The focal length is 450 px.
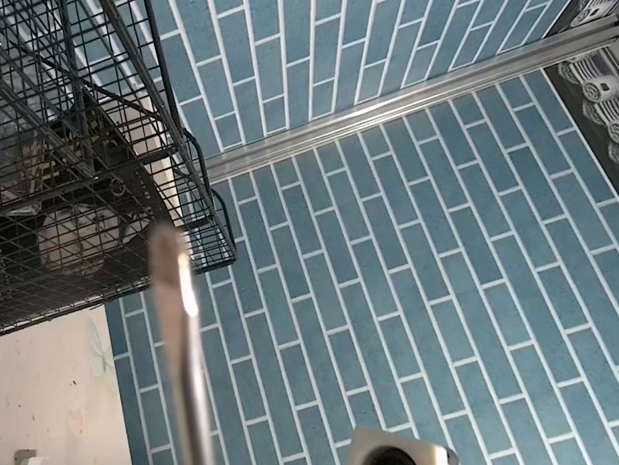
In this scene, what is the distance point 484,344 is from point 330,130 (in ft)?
1.318

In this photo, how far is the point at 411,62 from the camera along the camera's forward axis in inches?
30.45

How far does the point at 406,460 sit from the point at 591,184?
77.4 centimetres

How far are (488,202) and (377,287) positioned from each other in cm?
22.2

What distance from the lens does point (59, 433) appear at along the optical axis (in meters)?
0.449

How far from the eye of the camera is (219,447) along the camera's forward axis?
2.239 ft

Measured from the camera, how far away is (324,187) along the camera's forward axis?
31.73 inches

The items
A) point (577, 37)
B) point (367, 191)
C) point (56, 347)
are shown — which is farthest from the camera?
point (577, 37)

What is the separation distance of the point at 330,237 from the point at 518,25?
16.55 inches

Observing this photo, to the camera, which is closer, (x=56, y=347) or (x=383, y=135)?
(x=56, y=347)

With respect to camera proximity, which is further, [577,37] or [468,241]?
[577,37]

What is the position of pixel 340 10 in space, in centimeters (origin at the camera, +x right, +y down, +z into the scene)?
(3.2, -26.1, 60.3)

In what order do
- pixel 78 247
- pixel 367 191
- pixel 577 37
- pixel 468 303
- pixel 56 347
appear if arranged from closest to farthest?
pixel 78 247 → pixel 56 347 → pixel 468 303 → pixel 367 191 → pixel 577 37

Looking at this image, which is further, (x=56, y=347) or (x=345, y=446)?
(x=345, y=446)

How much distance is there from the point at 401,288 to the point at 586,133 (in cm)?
38.2

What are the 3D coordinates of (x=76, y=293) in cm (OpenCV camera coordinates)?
(-19.3, 4.8, 34.2)

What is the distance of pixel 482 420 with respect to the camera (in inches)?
27.67

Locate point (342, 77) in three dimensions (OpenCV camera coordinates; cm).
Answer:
(4.4, -22.3, 73.6)

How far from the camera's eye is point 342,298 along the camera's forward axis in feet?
2.465

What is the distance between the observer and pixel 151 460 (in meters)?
0.674

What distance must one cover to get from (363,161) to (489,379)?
0.373 meters

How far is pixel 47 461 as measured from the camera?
0.410 metres

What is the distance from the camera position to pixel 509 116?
84.5 centimetres
